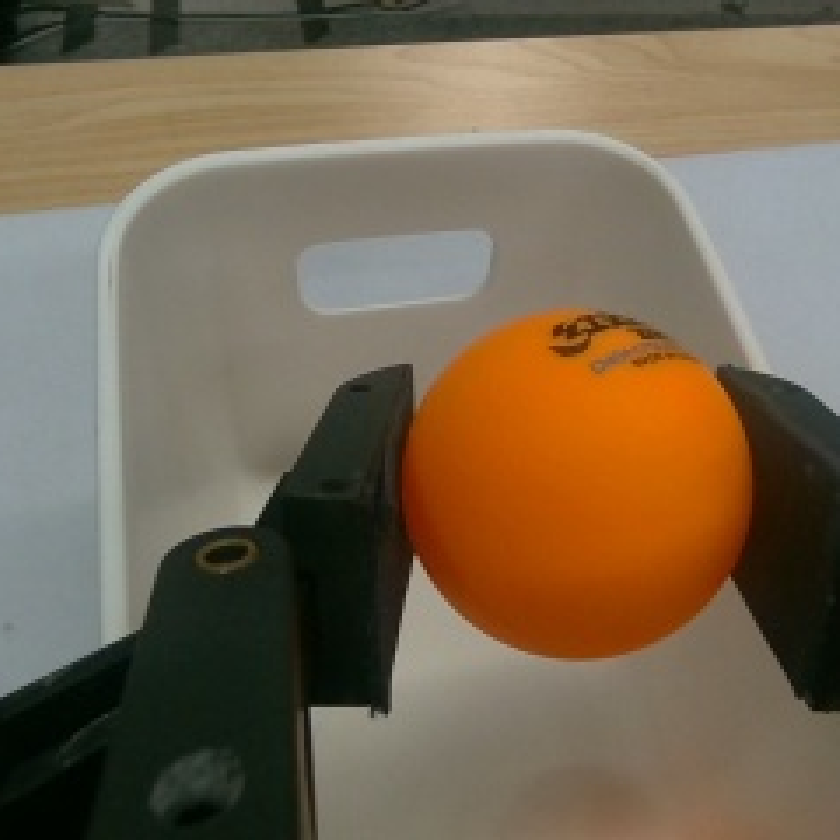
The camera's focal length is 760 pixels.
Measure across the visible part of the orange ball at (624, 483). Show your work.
Real span ≈ 3.9 cm
Edge pixels: (404, 483), (750, 483)
Apparent span = 750 − 404 = 346 px
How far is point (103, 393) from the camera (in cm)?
10.3
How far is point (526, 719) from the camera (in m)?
0.179
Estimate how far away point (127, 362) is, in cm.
11.1
